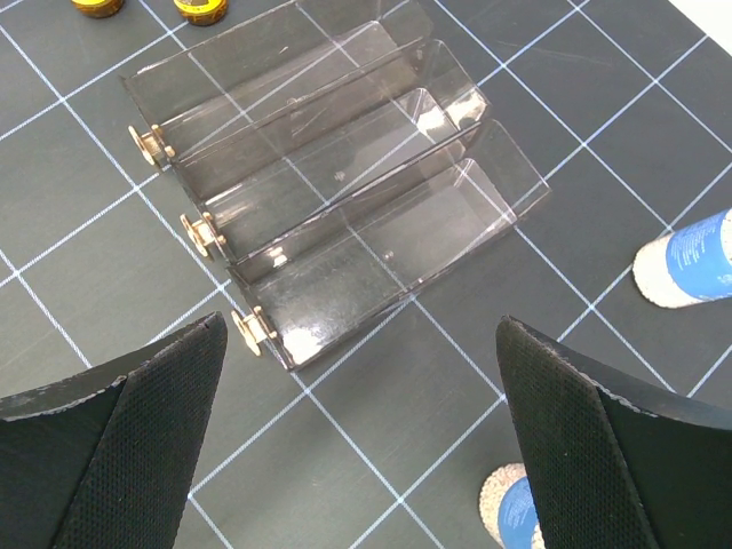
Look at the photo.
Question: Please say distance from gripper finger tip until the white blue-labelled bottle at pixel column 682, row 269. I need it in cm. Roughly is fine. Answer in JSON.
Answer: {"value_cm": 29}

